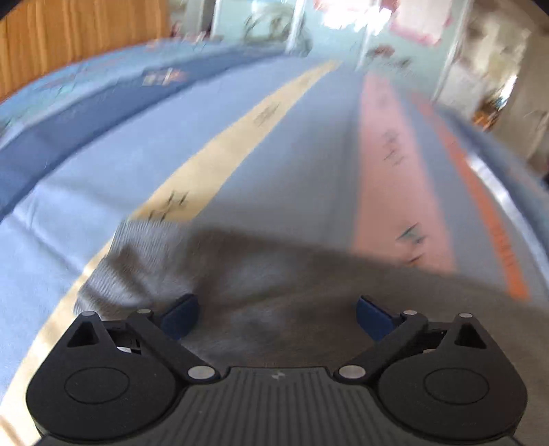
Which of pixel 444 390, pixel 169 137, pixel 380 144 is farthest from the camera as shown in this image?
pixel 380 144

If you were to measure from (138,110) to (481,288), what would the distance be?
22.20 inches

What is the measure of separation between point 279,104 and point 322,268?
375 millimetres

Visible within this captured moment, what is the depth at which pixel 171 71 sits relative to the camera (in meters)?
0.563

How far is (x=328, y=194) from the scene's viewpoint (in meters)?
0.270

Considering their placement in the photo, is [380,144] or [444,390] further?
[380,144]

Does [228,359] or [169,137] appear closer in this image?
[228,359]

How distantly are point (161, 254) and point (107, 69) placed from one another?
0.868m

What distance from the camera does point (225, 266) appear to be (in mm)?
176

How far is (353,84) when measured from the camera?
75.1 cm

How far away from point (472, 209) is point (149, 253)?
0.447 metres

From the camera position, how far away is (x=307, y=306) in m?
0.169

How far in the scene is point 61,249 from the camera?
6.57 inches

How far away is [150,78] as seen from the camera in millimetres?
512

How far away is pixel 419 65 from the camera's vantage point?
1.497 m

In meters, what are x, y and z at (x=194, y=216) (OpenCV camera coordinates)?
(-0.073, -0.019, 0.217)

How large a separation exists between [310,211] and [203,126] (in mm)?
216

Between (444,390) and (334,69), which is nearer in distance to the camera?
(444,390)

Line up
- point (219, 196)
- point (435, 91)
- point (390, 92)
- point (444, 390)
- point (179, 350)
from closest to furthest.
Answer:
point (444, 390) → point (179, 350) → point (219, 196) → point (390, 92) → point (435, 91)

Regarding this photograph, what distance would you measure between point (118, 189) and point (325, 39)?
7.022ft

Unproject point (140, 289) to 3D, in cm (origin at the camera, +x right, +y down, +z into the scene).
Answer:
(-9.5, 3.5, 15.6)

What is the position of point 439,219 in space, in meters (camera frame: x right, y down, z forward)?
(0.211, -0.024, 0.285)

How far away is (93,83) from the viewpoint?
0.481 meters
